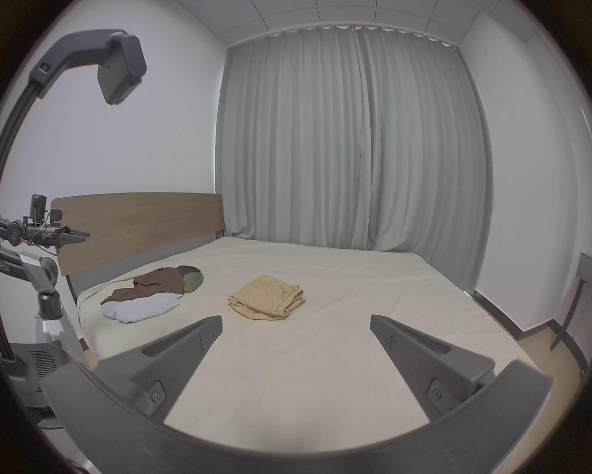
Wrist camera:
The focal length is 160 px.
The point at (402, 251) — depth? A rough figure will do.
around 127 cm

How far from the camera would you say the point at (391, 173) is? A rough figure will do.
around 116 cm

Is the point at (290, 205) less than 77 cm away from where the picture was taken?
no

